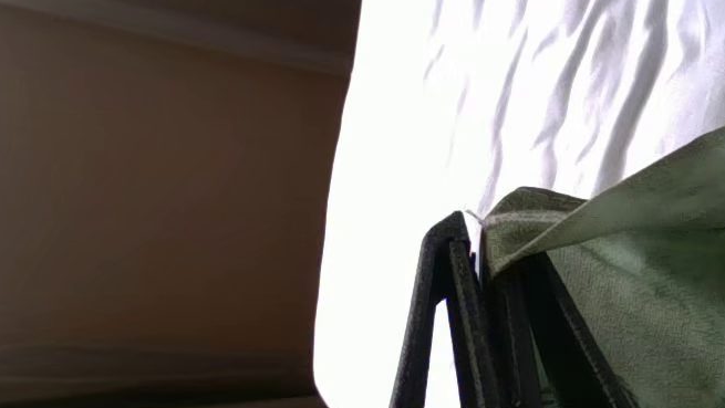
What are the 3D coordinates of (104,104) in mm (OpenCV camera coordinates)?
(-469, -179, 1380)

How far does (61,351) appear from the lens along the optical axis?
55.63 inches

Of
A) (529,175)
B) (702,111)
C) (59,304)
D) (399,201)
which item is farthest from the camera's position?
(59,304)

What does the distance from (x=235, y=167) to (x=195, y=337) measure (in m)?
0.365

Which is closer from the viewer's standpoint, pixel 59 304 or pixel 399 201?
pixel 399 201

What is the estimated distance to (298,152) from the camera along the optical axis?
5.105 ft

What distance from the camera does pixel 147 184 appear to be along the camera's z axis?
1429 mm

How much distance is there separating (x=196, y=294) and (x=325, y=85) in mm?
520

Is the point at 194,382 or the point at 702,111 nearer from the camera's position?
the point at 702,111

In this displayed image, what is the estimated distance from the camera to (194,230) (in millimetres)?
1476

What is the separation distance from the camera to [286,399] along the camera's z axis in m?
1.484

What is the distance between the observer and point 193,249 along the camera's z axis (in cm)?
148.1

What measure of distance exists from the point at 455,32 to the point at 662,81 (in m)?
0.245

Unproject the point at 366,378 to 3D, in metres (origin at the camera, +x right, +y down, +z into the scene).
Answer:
(0.006, 0.178, 0.717)

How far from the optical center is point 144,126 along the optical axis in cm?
141.4

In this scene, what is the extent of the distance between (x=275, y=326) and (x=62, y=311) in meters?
0.419

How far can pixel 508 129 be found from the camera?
1.763 ft

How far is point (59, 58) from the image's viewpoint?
1.339 meters

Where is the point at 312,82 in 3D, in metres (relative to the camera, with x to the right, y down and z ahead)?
(-0.100, -0.255, 1.562)

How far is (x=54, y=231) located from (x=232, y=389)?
1.495 ft

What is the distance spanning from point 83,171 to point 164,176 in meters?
0.144

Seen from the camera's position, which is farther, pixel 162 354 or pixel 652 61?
pixel 162 354

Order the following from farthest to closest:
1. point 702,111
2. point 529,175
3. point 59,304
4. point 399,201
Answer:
point 59,304 > point 399,201 > point 529,175 > point 702,111
